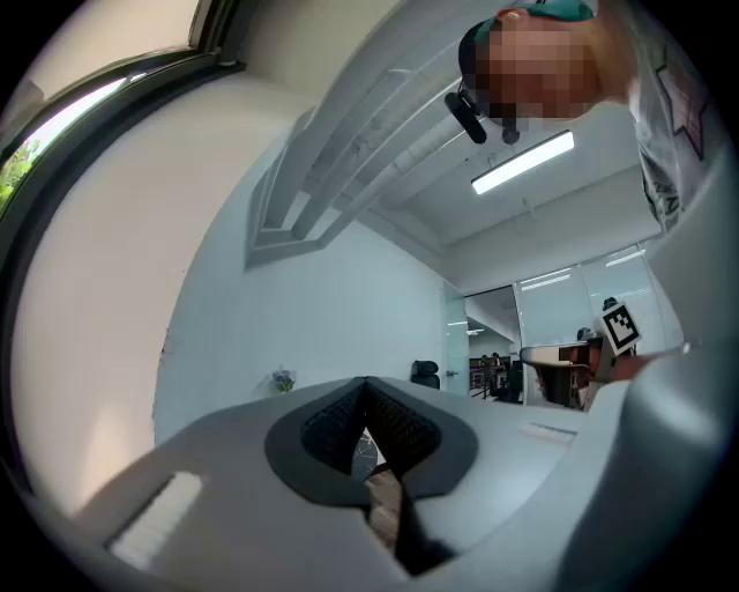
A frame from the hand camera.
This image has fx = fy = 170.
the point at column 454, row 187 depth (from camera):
217.3 cm.
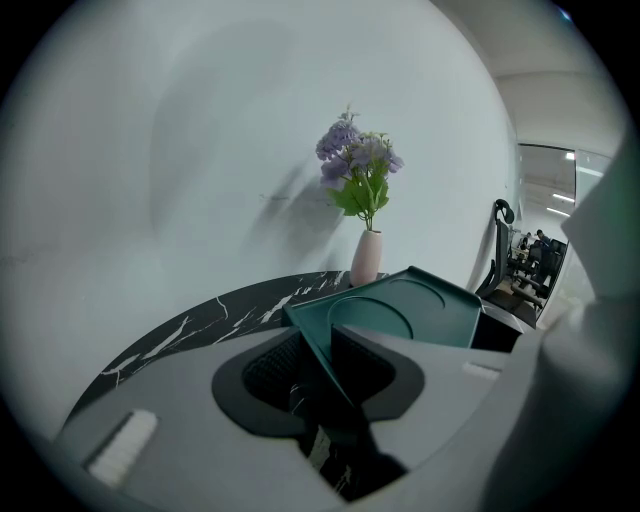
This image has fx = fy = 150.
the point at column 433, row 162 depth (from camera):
39.1 cm.
